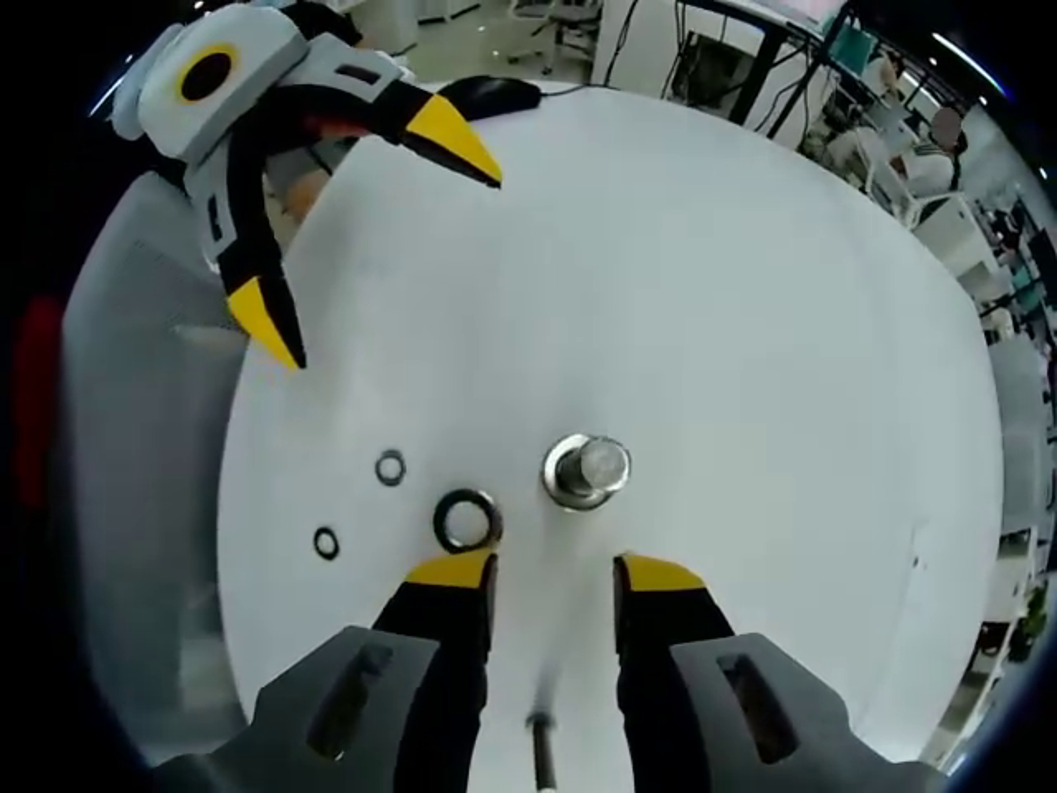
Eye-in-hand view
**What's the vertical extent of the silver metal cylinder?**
2.6 inches

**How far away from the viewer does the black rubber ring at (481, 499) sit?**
6.6 inches

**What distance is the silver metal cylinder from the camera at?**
4.2 inches

